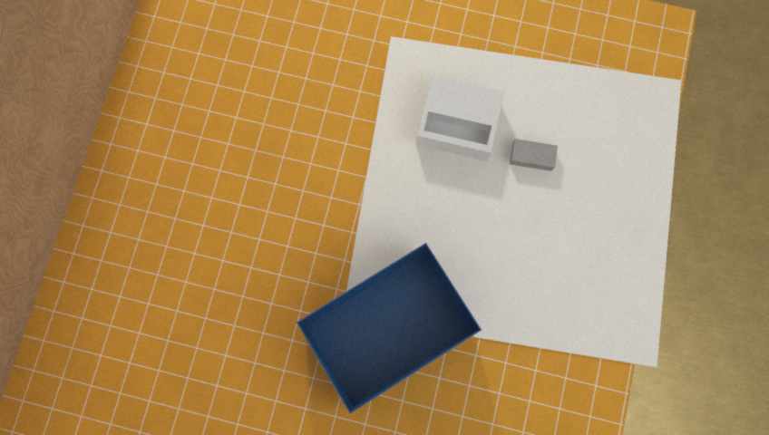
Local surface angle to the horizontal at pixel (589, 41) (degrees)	0
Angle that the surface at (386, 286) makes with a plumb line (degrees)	90
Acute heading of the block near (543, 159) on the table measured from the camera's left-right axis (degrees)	10
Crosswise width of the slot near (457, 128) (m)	0.03
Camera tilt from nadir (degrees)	11
